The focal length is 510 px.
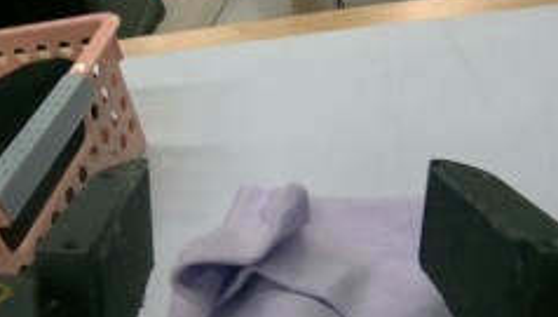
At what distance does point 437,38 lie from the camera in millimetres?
346

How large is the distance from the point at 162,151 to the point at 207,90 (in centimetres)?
6.5

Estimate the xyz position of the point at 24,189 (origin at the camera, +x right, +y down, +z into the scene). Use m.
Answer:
(-0.091, 0.011, 0.176)

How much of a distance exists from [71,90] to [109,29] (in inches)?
2.27

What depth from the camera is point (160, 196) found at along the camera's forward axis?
276mm

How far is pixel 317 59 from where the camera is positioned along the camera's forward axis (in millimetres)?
357

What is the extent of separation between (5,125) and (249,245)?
0.468 ft

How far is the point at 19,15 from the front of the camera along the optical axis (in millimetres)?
1500

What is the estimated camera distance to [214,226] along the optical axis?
0.251 metres

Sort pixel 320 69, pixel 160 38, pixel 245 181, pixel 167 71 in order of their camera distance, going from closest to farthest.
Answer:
pixel 245 181 < pixel 320 69 < pixel 167 71 < pixel 160 38

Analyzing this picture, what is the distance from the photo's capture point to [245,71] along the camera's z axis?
0.362m

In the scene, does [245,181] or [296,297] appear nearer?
[296,297]

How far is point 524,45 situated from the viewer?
0.319 m

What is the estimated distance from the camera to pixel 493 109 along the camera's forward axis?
0.915 ft

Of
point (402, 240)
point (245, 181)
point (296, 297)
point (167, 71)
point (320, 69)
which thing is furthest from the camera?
point (167, 71)

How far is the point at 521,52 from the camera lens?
314 mm

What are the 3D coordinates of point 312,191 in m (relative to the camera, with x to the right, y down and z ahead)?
(0.017, 0.017, 0.257)

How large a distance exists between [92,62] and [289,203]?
0.381 ft

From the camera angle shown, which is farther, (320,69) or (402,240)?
(320,69)

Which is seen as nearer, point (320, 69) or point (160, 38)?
point (320, 69)

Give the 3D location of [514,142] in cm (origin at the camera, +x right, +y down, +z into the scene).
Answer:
(11.5, -0.8, 25.7)

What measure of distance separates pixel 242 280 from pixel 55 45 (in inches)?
7.27

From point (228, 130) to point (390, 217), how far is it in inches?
4.78
